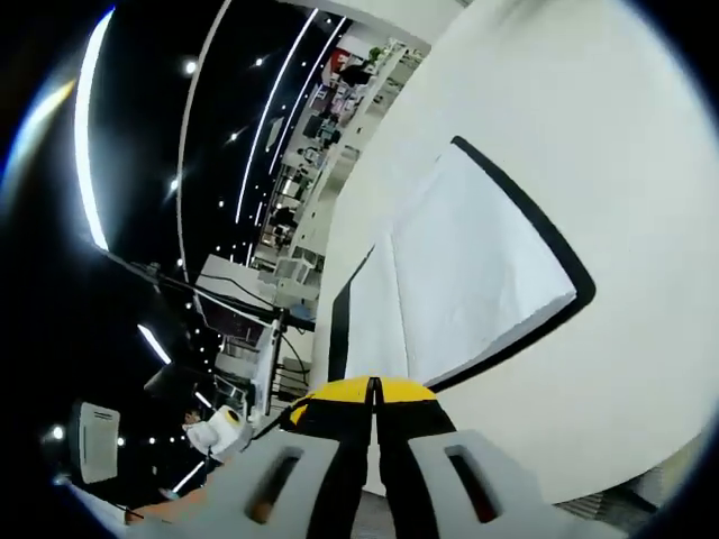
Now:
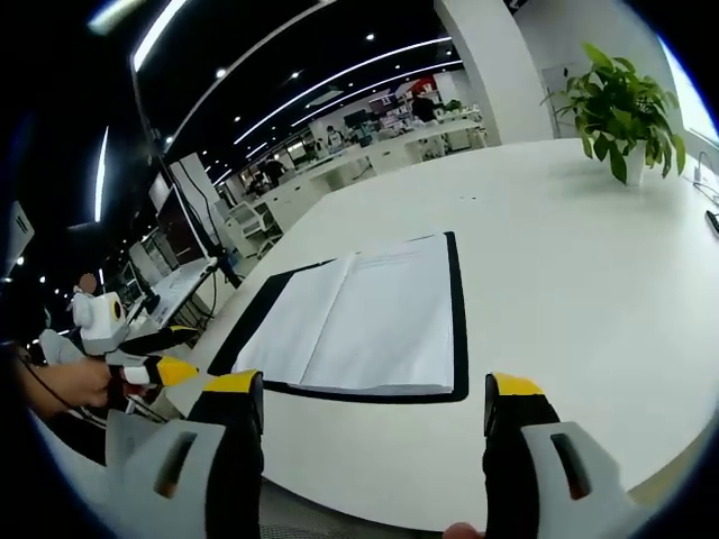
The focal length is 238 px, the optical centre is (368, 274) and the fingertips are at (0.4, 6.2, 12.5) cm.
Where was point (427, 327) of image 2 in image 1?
[502, 239]
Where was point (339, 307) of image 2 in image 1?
[405, 279]
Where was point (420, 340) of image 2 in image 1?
[506, 260]
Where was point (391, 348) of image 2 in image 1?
[482, 292]
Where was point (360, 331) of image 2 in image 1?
[438, 292]
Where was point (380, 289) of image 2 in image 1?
[431, 235]
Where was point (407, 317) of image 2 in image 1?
[475, 244]
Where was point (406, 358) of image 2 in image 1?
[503, 292]
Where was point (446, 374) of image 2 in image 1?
[558, 278]
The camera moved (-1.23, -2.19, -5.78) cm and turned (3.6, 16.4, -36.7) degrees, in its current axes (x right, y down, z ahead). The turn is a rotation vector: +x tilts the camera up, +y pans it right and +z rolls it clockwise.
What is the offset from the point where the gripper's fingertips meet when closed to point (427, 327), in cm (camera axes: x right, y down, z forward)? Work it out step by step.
Match in image 1: (502, 239)
Lens distortion: too large to triangulate
Depth by eye ≈ 27.0 cm
Right of the camera ≈ 7.0 cm
Down from the camera ≈ 6.3 cm
From the fingertips = (right, down, depth) - fingertips = (7.0, 6.3, 27.0) - (0.4, 6.2, 12.5) = (6.6, 0.1, 14.5) cm
Between the fingers? no
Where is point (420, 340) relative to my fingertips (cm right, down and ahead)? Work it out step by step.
Match in image 1: (506, 260)
Lens distortion: too large to triangulate
Depth by eye ≈ 25.8 cm
Right of the camera ≈ 5.9 cm
Down from the camera ≈ 7.6 cm
From the fingertips = (right, down, depth) - fingertips = (5.9, 7.6, 25.8) - (0.4, 6.2, 12.5) = (5.5, 1.4, 13.3) cm
Between the fingers? no
